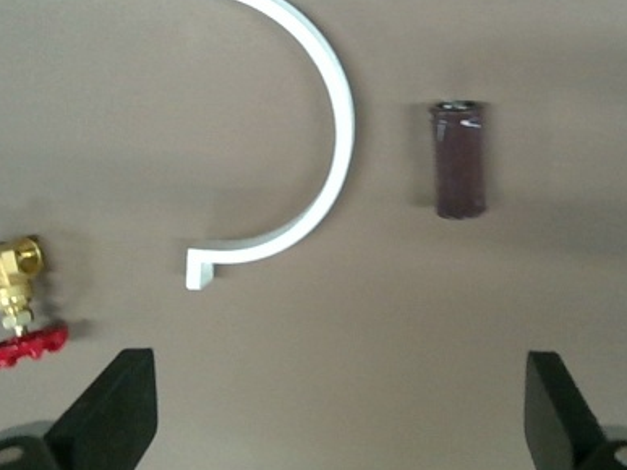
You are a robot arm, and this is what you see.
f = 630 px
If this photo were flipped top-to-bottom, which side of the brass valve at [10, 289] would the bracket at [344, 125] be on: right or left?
Right.
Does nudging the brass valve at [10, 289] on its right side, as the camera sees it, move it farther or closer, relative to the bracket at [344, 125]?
Farther.
